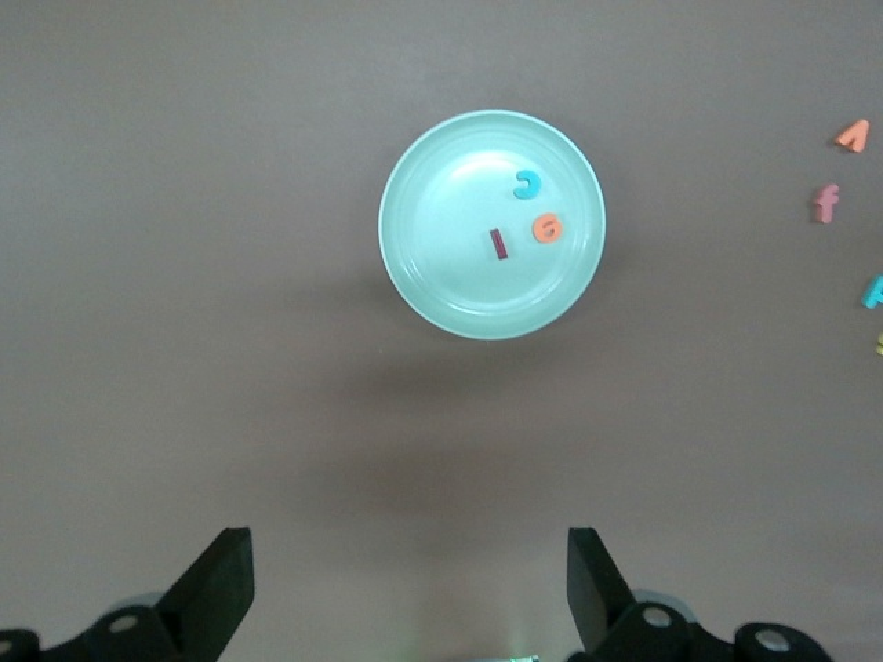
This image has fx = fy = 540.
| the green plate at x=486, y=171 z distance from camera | 470mm. |
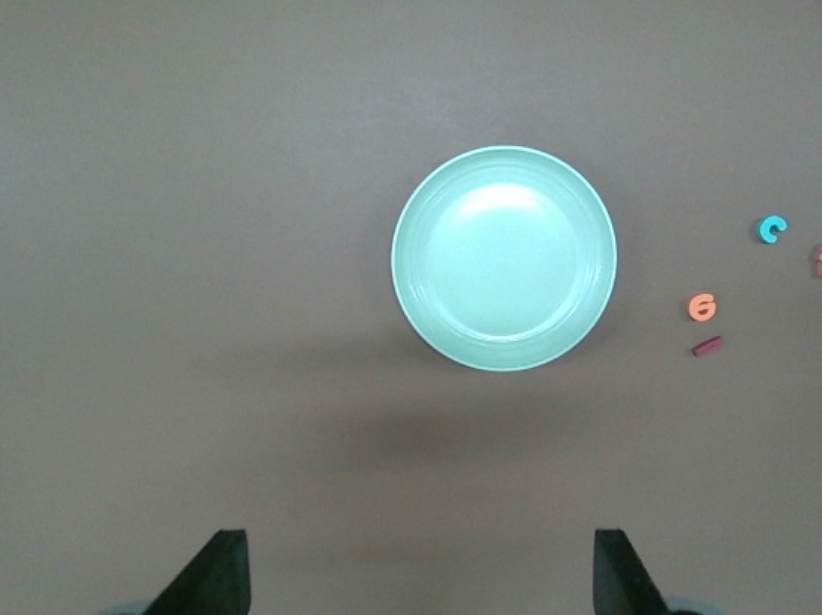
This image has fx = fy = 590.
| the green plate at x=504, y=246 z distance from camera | 530mm. |
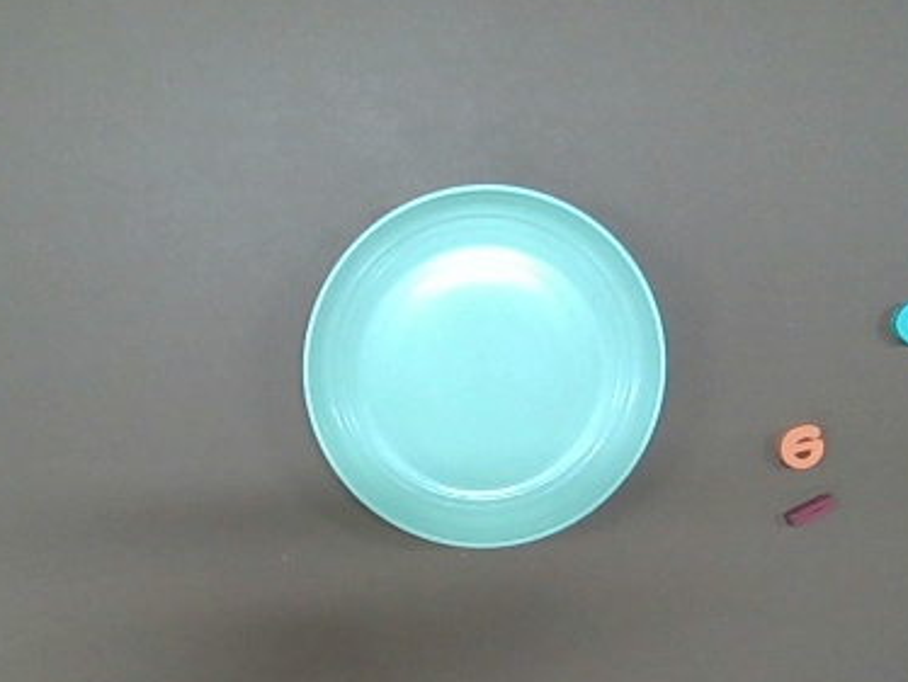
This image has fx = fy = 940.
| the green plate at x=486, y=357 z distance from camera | 532mm. |
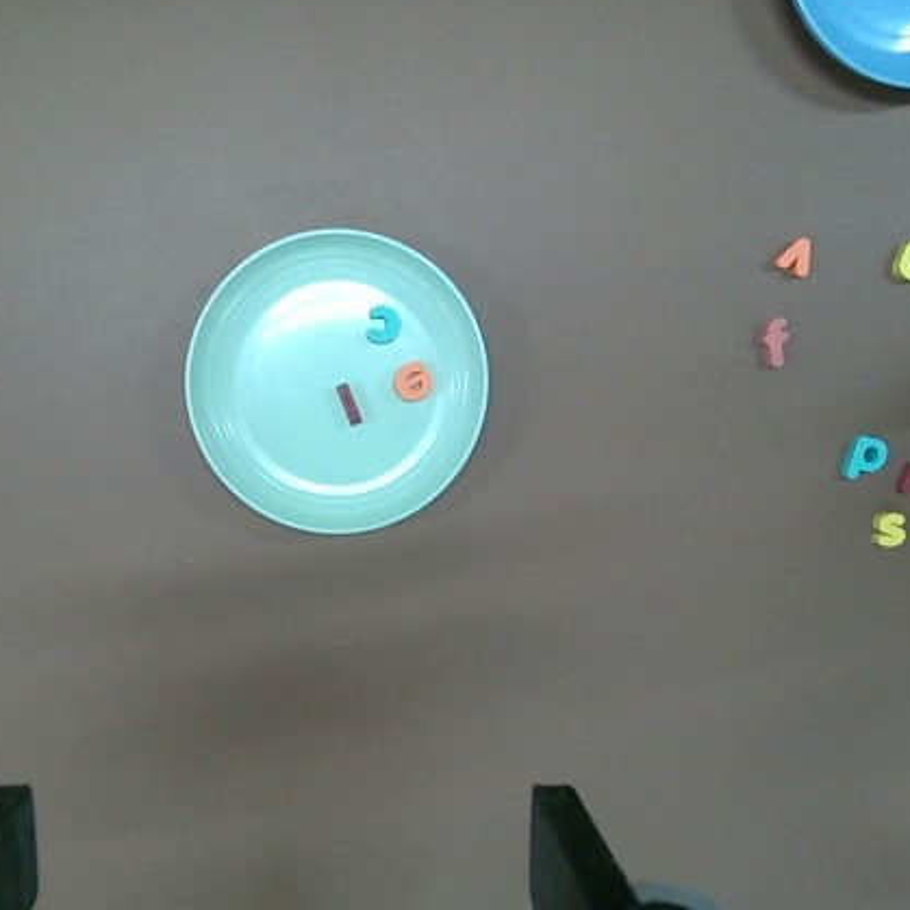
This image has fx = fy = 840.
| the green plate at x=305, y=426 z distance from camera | 572mm. |
